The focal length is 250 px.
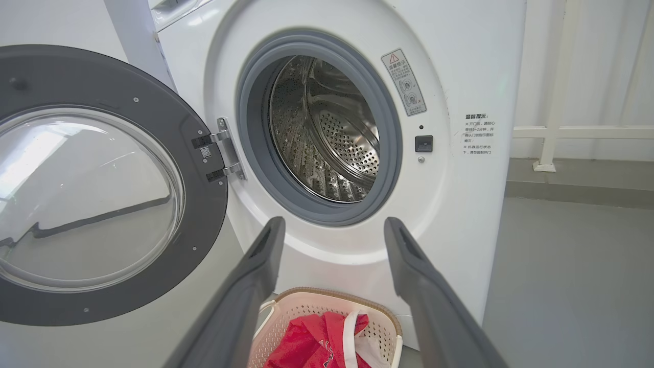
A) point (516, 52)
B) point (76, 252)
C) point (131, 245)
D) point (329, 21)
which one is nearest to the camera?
point (516, 52)

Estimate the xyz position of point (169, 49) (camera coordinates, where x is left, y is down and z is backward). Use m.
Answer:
(0.317, -0.272, -0.490)

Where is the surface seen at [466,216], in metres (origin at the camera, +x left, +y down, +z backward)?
(-0.187, 0.044, -0.334)

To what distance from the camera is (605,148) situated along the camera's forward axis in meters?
0.850

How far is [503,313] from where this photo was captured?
0.566m

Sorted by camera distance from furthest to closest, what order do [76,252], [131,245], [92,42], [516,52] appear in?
[92,42]
[131,245]
[76,252]
[516,52]

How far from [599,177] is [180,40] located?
52.16 inches

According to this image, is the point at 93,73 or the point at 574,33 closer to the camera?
the point at 93,73

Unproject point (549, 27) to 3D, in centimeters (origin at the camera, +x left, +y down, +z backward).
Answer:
(-70.6, -49.6, -75.1)

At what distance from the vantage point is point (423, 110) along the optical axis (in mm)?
324

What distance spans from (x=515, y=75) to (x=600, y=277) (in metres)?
0.706

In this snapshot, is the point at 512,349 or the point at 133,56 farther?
the point at 133,56

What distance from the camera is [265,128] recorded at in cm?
56.1

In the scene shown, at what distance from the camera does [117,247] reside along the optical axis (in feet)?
1.380

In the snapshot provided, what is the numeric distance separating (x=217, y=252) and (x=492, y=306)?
2.860 feet

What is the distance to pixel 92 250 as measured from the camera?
394mm

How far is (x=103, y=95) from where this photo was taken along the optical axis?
0.390 meters

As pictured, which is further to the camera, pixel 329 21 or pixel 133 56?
pixel 133 56

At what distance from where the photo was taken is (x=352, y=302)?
50.9 centimetres

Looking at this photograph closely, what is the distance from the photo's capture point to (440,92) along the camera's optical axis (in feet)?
0.981

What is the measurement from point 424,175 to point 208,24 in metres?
0.441

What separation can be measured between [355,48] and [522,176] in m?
0.939

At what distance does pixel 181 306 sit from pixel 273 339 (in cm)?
39.3
